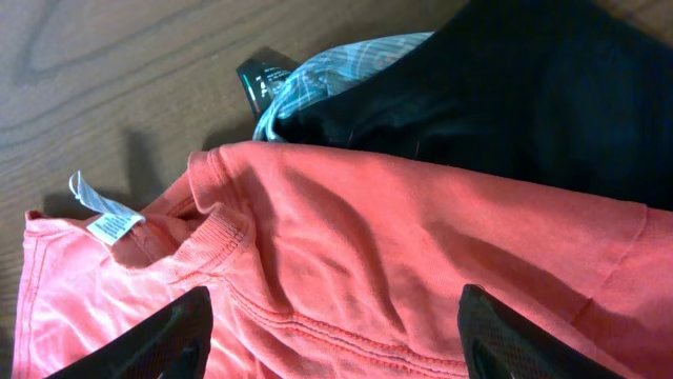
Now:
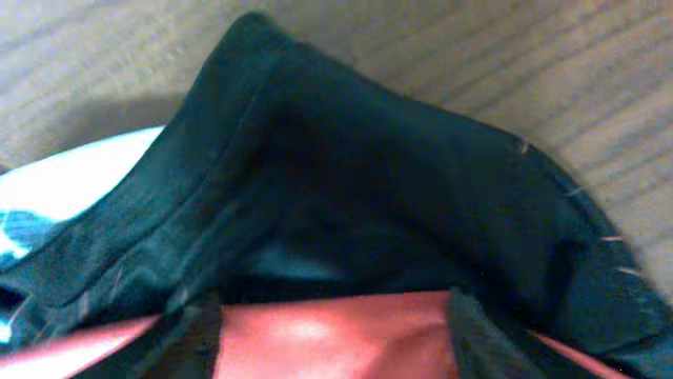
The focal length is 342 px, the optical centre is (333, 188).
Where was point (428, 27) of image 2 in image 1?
out of view
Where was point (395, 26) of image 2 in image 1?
out of view
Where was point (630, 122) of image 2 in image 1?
out of view
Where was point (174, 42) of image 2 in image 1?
out of view
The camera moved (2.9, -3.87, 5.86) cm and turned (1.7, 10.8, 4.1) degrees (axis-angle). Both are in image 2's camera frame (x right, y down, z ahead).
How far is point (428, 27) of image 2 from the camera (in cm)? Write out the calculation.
Match in image 1: out of view, so can't triangulate
Depth by eye ≈ 8.8 cm
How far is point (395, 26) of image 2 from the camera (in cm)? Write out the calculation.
Match in image 1: out of view, so can't triangulate
Depth by eye ≈ 8.9 cm
